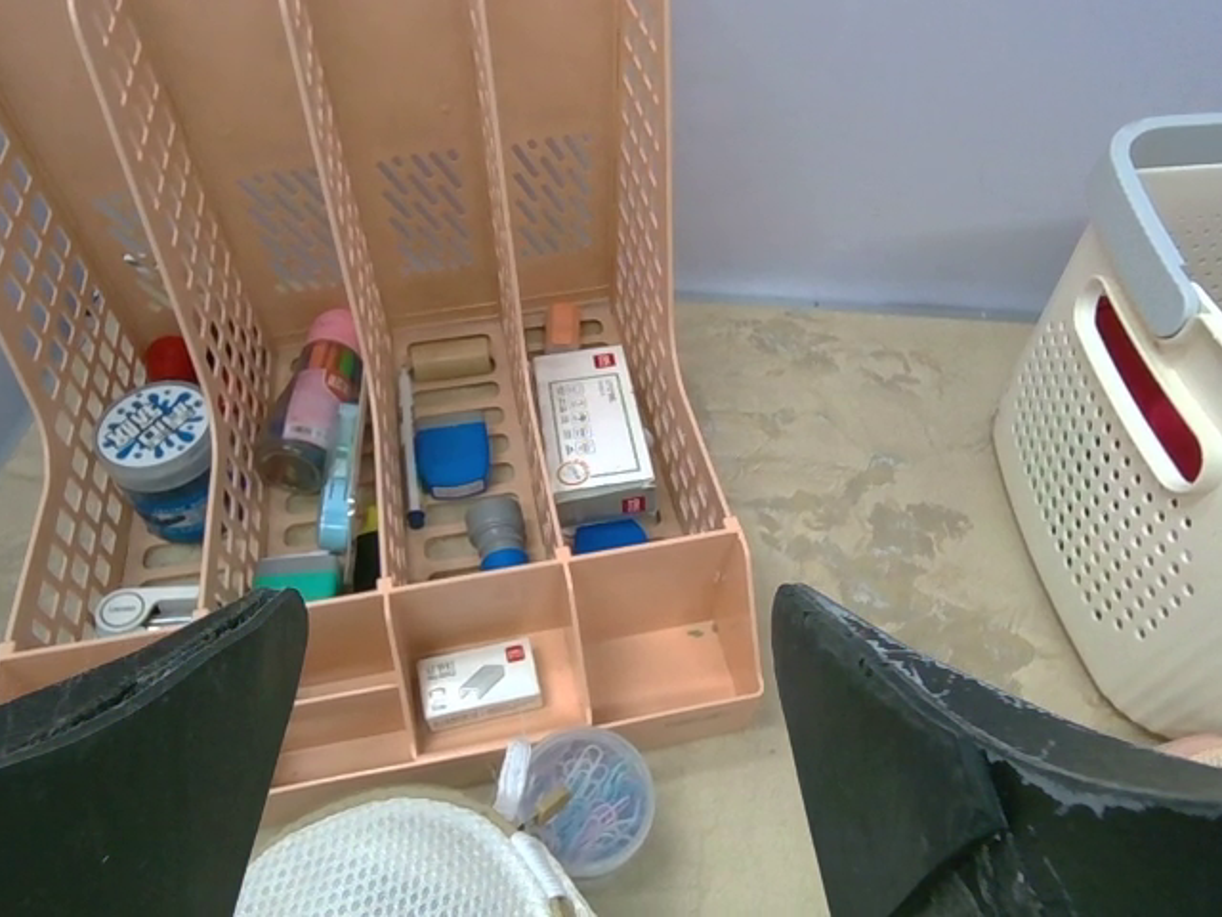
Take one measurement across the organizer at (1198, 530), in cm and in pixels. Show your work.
True size ≈ 29.6 cm
Edges: (1184, 119), (1184, 732)
Size in the image = 732 − 119 = 613 px
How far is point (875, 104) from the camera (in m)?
0.509
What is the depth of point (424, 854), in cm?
27.5
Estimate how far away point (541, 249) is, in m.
0.543
